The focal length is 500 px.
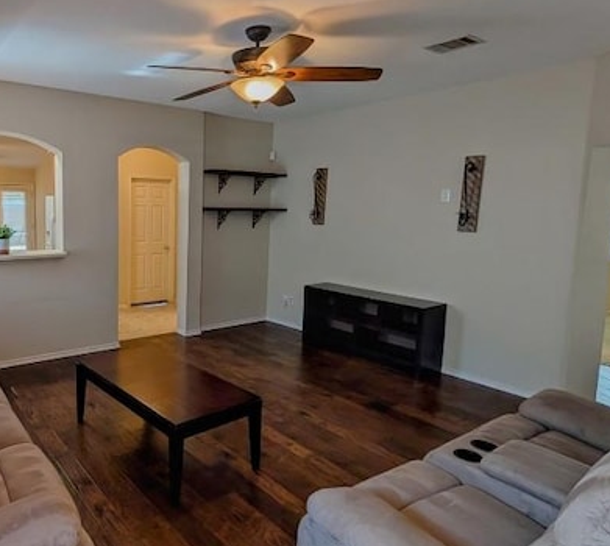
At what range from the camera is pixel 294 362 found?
4.91 m

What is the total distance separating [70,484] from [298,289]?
383 centimetres

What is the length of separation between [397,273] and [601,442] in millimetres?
2892

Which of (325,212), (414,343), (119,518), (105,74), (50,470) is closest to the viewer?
(50,470)

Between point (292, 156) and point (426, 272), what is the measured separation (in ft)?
7.32

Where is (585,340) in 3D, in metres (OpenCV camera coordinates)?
(2.12, 0.51, 4.08)

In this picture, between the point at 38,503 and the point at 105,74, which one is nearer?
the point at 38,503

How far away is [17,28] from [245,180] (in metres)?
3.54

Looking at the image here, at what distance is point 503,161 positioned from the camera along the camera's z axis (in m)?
4.32

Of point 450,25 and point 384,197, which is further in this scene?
point 384,197

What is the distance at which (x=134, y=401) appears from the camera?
2.73m

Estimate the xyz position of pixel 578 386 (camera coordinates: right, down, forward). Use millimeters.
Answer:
(2084, 865, 4126)

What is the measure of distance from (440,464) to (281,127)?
15.8 ft

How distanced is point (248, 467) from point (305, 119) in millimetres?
4167

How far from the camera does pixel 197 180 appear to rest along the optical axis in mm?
5402

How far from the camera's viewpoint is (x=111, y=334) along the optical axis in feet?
16.4

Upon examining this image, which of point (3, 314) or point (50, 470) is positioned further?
point (3, 314)

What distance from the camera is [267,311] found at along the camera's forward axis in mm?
6568

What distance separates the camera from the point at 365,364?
16.3 ft

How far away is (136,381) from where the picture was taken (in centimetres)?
298

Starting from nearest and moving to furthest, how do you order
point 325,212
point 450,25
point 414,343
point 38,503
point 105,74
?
point 38,503
point 450,25
point 105,74
point 414,343
point 325,212

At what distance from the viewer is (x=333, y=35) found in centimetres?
300

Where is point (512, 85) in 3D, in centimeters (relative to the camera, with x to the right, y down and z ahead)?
(168, -154, 421)
